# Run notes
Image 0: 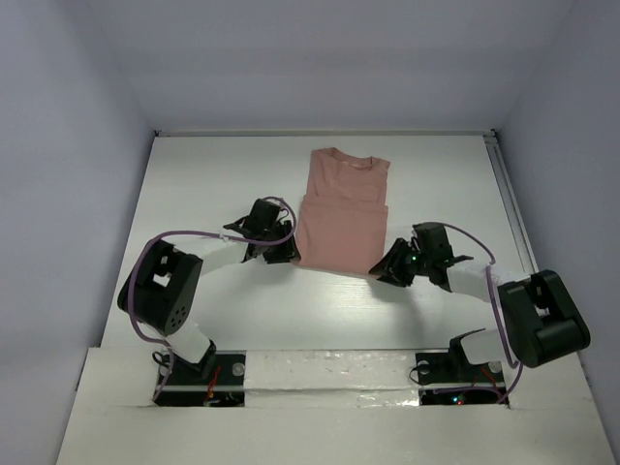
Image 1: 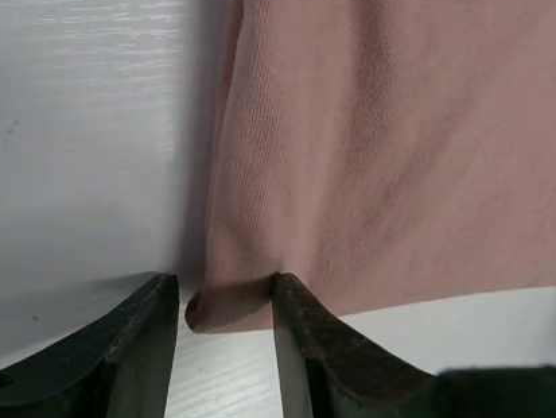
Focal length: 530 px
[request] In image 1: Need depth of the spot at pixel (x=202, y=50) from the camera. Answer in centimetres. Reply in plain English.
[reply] About 12.6 centimeters from the camera.
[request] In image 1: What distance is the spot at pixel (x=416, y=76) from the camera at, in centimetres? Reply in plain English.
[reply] Its depth is about 15.0 centimeters.
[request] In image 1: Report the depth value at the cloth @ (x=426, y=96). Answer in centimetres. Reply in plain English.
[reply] The depth is 15.6 centimeters.
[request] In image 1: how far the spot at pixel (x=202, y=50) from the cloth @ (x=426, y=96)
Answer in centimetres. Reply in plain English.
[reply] ~6.8 centimeters
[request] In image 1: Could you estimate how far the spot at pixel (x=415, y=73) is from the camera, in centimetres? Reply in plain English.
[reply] The spot at pixel (x=415, y=73) sits about 14.9 centimeters away.
